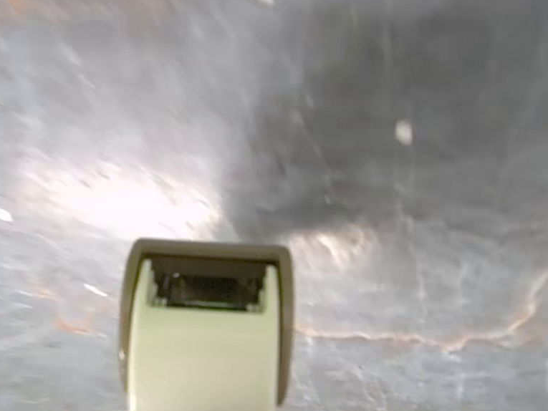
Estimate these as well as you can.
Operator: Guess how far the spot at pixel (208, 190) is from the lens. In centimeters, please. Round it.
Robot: around 14 centimeters
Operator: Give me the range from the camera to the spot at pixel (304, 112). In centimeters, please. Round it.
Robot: around 13 centimeters
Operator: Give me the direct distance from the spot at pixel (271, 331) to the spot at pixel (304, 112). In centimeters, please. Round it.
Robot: around 7 centimeters
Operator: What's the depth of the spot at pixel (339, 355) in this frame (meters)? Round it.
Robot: around 0.16 meters
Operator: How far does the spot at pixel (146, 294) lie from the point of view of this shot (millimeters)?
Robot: around 70 millimeters
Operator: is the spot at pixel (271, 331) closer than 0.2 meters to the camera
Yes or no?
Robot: yes
